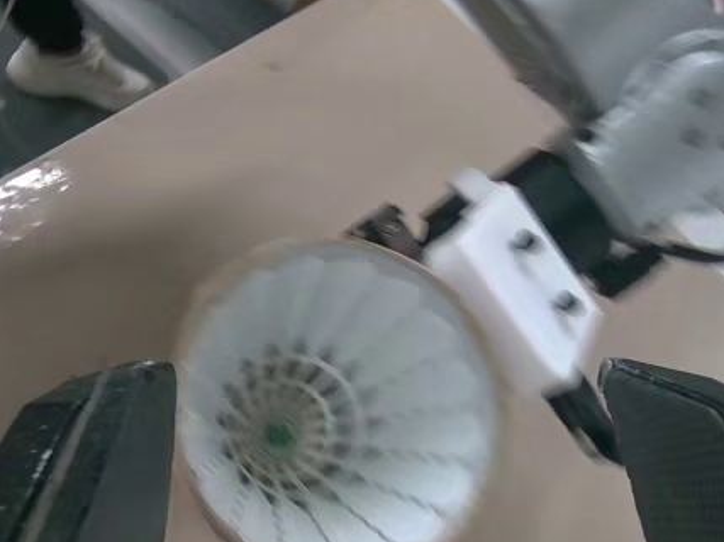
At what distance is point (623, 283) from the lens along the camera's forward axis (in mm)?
230

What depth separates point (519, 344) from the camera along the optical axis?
168 mm

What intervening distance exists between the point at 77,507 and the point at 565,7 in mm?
184

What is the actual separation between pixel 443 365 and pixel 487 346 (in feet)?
0.040

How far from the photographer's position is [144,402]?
8.0 cm

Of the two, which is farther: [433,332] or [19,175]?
[19,175]

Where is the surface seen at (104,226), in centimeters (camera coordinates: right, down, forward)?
(-10.8, -1.9, 27.6)

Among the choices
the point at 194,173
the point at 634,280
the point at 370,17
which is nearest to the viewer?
the point at 634,280

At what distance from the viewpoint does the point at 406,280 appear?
0.539ft

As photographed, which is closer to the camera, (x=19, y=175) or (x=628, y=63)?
(x=628, y=63)

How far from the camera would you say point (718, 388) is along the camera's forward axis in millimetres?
80

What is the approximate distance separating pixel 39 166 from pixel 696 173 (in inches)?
9.56

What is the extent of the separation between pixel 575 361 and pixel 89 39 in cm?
114.6

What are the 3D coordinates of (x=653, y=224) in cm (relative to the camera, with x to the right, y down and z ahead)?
(8.8, -1.4, 20.7)

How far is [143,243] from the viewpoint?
283 millimetres

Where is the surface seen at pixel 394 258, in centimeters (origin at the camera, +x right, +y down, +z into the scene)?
(0.8, -0.3, 16.4)

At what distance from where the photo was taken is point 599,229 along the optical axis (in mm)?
207

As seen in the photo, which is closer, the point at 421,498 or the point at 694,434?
the point at 694,434

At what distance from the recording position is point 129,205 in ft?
0.946

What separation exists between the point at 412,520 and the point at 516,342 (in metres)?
0.050

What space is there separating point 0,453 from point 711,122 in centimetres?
19.2

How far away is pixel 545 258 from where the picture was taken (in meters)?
0.181

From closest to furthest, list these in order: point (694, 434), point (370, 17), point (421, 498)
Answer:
point (694, 434) < point (421, 498) < point (370, 17)
